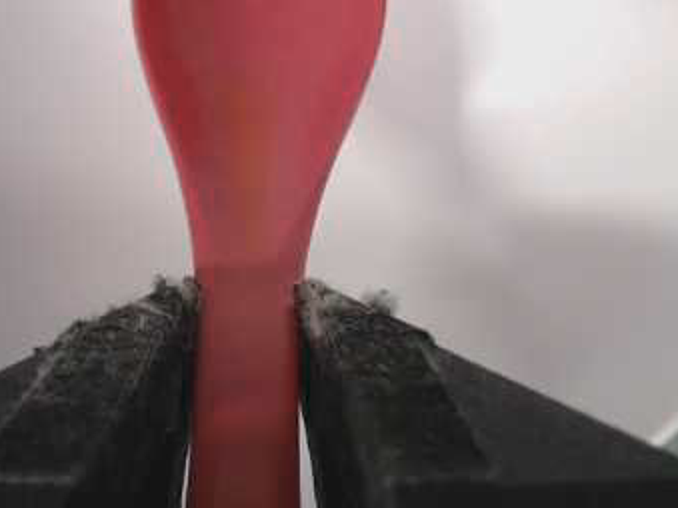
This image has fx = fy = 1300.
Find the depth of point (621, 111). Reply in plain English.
The scene depth at point (621, 111) is 20.4 centimeters.
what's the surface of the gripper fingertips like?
they look rough and worn, with fuzzy, frayed bits near the tips.
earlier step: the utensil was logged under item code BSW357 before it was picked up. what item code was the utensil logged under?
it was logged under item code BSW357.
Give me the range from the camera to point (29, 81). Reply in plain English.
From the viewpoint of this photo, point (29, 81) is 22.2 centimeters away.
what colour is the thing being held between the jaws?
pinkish red
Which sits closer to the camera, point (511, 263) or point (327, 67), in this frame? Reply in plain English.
Checking point (511, 263) against point (327, 67), the one with less depth is point (327, 67).
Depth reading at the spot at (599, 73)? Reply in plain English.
Looking through the camera, the spot at (599, 73) is about 20.7 centimeters away.
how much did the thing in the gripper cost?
can't tell from the photo
